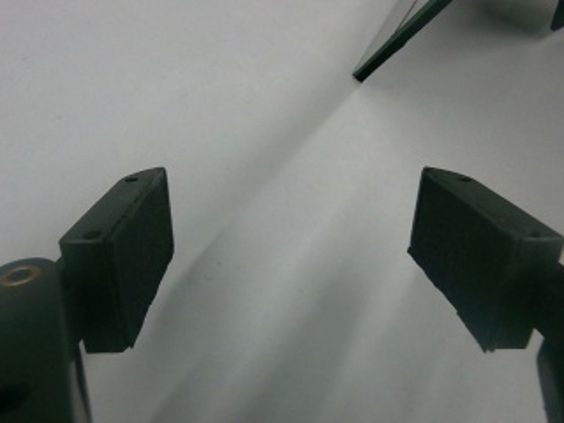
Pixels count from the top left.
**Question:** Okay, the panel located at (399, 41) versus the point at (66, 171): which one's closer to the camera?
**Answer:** the point at (66, 171)

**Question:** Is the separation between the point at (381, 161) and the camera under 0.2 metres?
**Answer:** yes

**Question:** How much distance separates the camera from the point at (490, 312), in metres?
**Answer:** 0.079 metres

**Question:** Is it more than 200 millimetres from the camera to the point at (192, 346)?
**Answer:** no

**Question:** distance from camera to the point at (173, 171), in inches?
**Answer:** 5.2 inches

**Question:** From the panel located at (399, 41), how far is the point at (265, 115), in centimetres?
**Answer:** 8.3 centimetres

